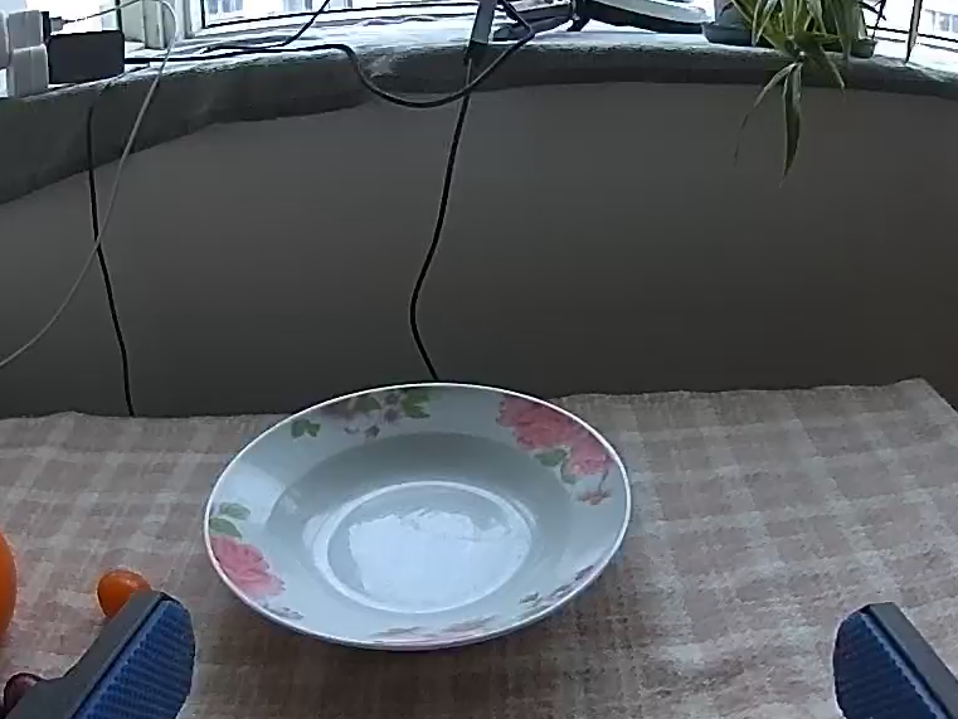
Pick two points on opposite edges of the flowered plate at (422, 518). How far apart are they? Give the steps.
Real span ≈ 17.6 cm
Edges: (207, 516), (628, 516)
Apparent span = 628 − 207 = 421 px
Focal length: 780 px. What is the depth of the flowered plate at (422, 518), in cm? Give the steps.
Distance from the camera = focal length × real span ÷ apparent span = 780 × 17.6 ÷ 421 = 32.6 cm
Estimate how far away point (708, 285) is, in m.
0.562
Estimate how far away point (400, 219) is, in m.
0.527
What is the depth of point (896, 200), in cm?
53.8
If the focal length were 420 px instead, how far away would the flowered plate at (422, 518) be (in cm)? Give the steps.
Distance from the camera = focal length × real span ÷ apparent span = 420 × 17.6 ÷ 421 = 17.6 cm
